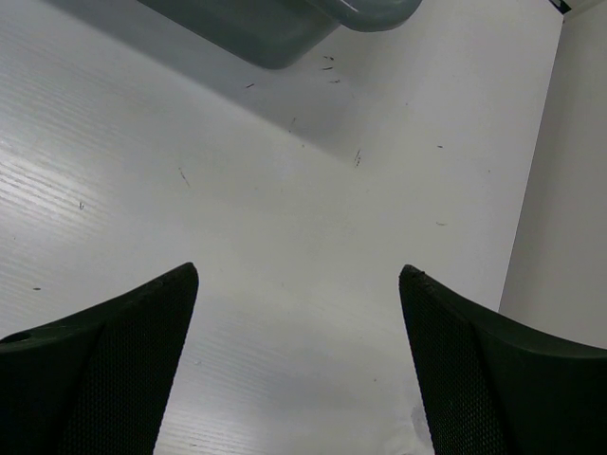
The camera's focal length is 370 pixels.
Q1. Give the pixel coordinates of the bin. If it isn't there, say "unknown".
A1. [285, 24]

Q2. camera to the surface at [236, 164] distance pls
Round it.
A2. 0.30 meters.

